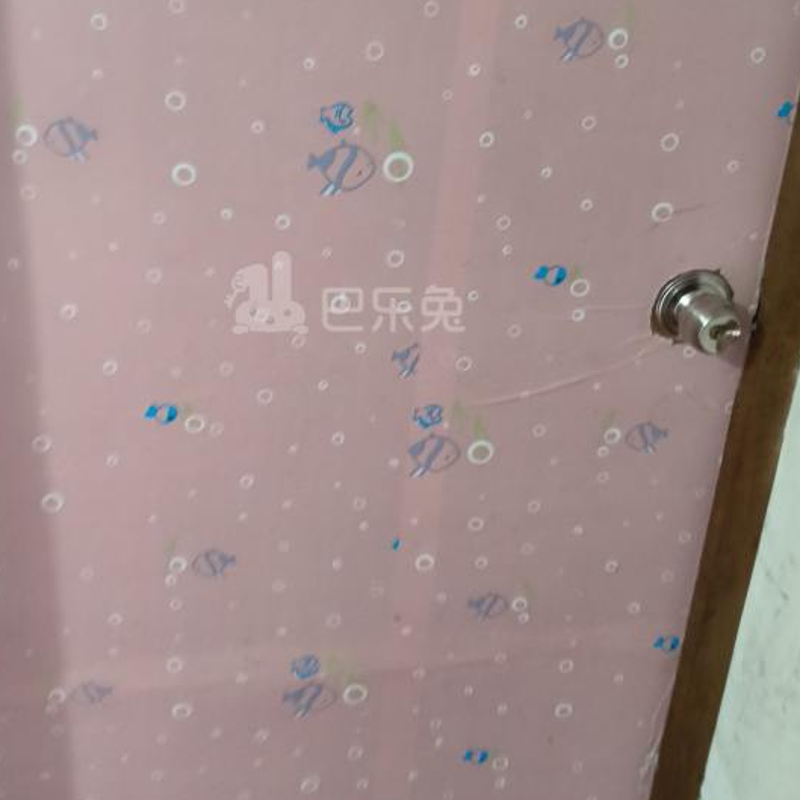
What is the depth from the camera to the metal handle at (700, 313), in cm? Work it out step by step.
Opposite edges: (650, 314), (749, 315)
Actual size parallel to the image plane ≈ 8.2 cm
Size in the image = sqrt((749 - 650)^2 + (315 - 314)^2) = 99 px
Focal length ≈ 1210 px
Depth = focal length * actual size / size in the image = 1210 * 8.2 / 99 = 100.2 cm
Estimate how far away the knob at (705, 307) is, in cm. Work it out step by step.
Opposite edges: (650, 315), (749, 315)
Actual size parallel to the image plane ≈ 8.3 cm
Size in the image = 749 - 650 = 99 px
Depth = focal length * actual size / size in the image = 1210 * 8.3 / 99 = 101.4 cm
